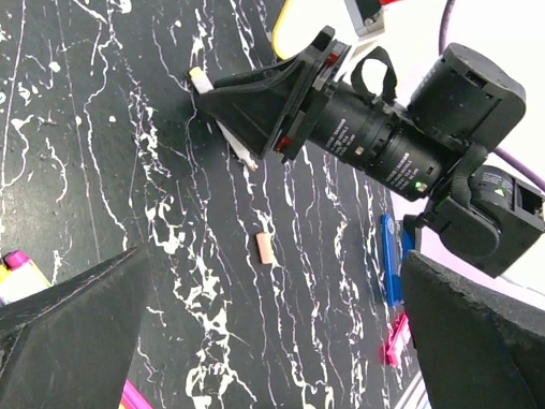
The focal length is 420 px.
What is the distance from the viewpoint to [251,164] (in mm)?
427

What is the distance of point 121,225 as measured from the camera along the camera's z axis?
297 millimetres

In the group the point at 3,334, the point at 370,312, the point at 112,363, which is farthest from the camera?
the point at 370,312

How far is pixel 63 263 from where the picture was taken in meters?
0.26

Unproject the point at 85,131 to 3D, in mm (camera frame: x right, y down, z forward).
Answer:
(-126, -49, 284)

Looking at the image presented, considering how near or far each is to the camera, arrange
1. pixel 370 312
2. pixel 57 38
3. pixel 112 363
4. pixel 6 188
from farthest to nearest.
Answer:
pixel 370 312, pixel 57 38, pixel 6 188, pixel 112 363

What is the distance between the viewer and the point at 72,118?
278 mm

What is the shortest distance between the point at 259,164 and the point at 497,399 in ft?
1.23

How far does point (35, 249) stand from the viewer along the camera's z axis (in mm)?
247

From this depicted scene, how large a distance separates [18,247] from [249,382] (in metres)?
0.23

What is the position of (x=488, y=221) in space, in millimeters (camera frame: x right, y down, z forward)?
(158, 13, 303)

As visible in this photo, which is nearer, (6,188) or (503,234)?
(6,188)

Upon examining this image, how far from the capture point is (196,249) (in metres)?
0.35

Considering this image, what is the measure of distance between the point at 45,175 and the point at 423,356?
236 mm

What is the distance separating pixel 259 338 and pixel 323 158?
26.5 centimetres

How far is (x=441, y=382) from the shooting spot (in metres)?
0.11

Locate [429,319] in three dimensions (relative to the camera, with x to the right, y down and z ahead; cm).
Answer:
(4.5, 3.3, 11.9)

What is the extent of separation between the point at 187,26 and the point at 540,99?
22.58 inches

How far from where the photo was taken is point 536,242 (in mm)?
304

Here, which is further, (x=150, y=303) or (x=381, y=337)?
(x=381, y=337)

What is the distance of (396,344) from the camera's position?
0.66 meters

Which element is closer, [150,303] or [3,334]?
[3,334]

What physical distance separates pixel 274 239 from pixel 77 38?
0.841ft
